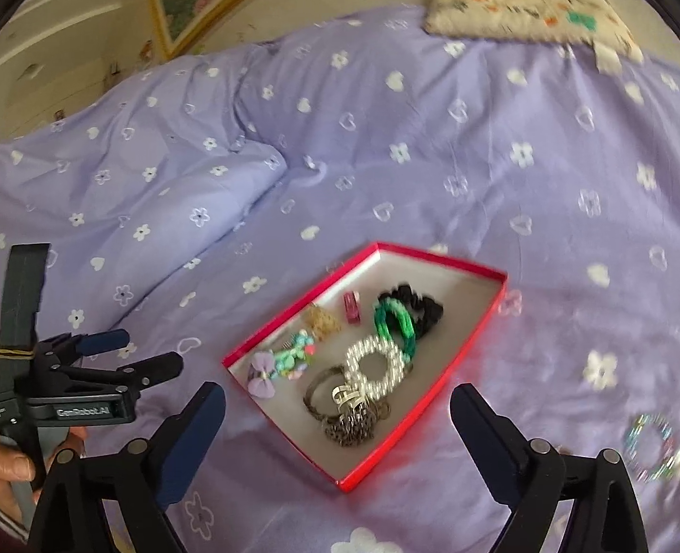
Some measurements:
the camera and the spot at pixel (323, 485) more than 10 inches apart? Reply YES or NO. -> NO.
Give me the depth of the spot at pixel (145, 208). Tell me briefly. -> Approximately 23.5 inches.
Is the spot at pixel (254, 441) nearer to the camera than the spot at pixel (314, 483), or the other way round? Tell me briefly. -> It's the spot at pixel (314, 483).
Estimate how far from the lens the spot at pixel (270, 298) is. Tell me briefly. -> Roughly 17.0 inches from the viewpoint.
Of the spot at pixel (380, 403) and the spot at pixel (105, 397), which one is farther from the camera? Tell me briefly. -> The spot at pixel (380, 403), it's more distant.
